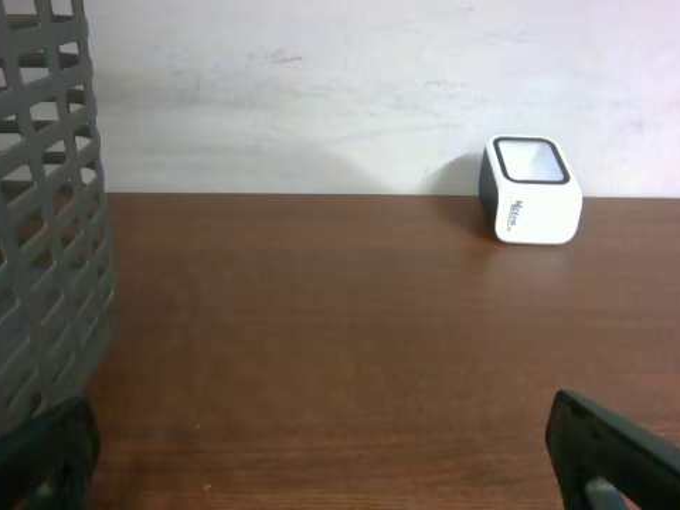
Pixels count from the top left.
Which one is farther, camera-wise: the point at [367, 116] or the point at [609, 438]? The point at [367, 116] is deeper.
what depth is the point at [299, 43] at Somewhere near 540 mm.
If I'm looking through this camera, how far away is the point at [546, 227]? I'd say 511 mm.
distance camera the point at [221, 31] The point at [221, 31] sits about 531 mm away.
